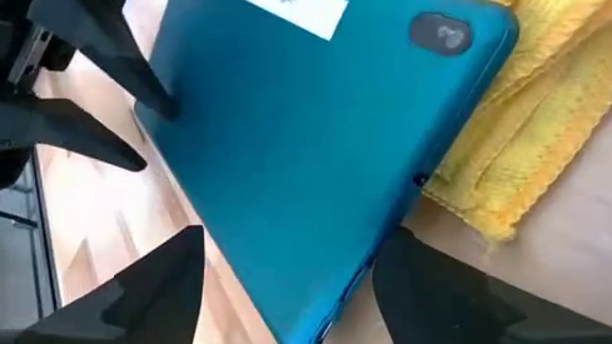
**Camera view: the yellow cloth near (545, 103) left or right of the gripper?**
right

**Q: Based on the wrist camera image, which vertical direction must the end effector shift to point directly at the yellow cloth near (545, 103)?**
up

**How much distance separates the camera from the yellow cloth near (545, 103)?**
90 mm

